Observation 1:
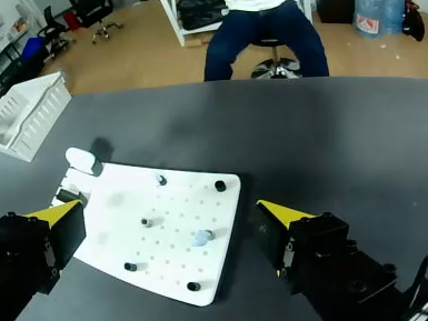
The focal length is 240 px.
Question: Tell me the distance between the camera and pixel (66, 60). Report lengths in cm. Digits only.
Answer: 276.2

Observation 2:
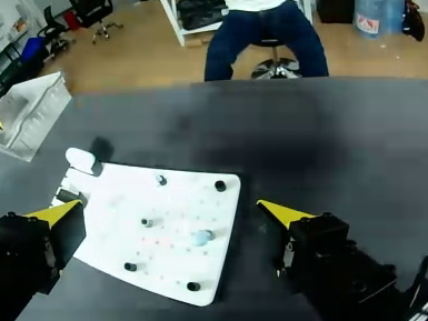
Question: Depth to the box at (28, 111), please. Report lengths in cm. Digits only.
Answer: 40.6

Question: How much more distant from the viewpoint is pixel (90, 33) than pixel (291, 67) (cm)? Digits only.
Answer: 166.5

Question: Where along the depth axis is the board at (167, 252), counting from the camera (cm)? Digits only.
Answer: 25.6

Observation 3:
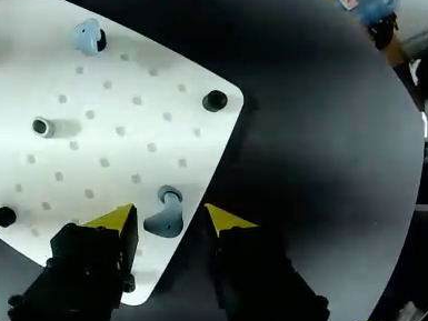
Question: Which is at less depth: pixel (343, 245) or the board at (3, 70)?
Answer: board at (3, 70)

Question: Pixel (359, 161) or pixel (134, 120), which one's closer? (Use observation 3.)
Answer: pixel (134, 120)

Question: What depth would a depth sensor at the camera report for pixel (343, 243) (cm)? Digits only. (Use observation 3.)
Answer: 20.3

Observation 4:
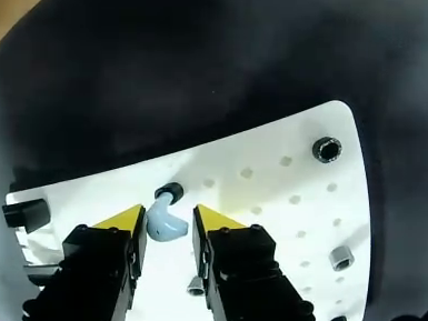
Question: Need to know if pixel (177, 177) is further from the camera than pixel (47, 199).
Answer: nope

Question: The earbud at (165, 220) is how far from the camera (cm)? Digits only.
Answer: 9.1

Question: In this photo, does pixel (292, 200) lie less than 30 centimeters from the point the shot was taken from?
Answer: yep

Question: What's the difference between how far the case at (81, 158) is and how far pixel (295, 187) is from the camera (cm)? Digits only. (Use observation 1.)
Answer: 5.0

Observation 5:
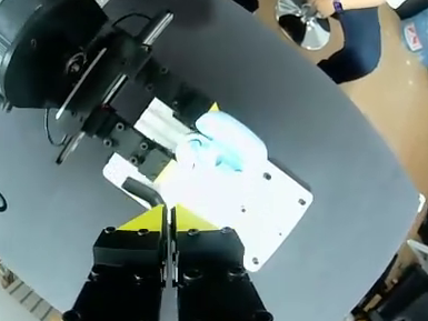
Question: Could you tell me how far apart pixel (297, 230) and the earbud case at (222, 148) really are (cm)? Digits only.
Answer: 30.5

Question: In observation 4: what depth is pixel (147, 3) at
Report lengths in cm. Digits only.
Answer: 12.1

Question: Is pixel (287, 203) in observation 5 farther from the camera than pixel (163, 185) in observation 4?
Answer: yep

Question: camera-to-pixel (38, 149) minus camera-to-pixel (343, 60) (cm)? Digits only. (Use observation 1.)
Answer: -90.5

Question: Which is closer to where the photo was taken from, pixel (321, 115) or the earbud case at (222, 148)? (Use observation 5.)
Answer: earbud case at (222, 148)

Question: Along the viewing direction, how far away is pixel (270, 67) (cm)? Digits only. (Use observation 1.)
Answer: 146.8

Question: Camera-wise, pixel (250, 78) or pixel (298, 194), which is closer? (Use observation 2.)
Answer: pixel (298, 194)

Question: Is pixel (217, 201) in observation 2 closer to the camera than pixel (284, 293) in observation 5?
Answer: yep

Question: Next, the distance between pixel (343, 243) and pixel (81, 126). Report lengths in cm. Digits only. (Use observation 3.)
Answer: 24.7

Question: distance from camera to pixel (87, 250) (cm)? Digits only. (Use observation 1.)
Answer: 27.6

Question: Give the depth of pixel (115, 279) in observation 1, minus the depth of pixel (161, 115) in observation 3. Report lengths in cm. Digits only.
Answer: 12.1

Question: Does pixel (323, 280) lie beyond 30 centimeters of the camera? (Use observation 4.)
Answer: nope

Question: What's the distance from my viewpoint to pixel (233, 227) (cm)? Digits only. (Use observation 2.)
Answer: 26.2

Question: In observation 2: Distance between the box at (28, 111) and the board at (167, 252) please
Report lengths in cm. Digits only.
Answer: 44.9

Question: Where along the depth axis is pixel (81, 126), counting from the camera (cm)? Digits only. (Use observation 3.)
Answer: 11.5

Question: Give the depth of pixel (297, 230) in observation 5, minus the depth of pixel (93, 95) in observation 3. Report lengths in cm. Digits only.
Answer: 26.4

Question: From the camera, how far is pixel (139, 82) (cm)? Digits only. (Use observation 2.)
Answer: 183.8

